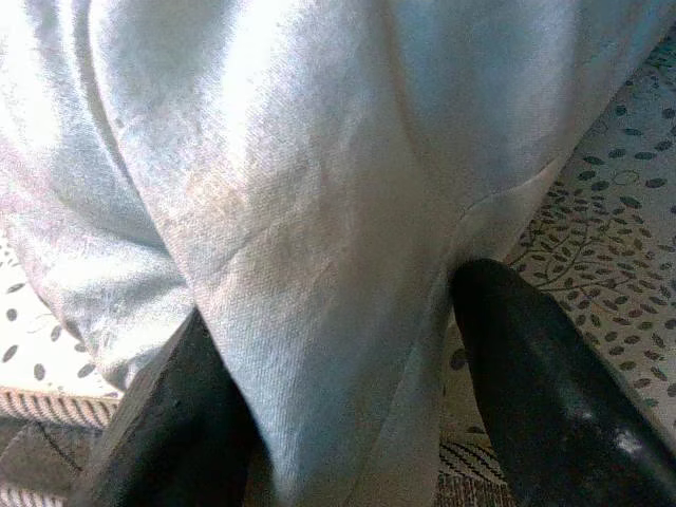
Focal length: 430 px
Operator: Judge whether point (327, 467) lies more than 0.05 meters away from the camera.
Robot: Yes.
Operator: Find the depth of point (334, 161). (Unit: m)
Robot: Around 0.061 meters.
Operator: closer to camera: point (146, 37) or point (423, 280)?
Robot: Point (146, 37).
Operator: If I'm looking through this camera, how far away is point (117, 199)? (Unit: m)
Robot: Around 0.076 meters.
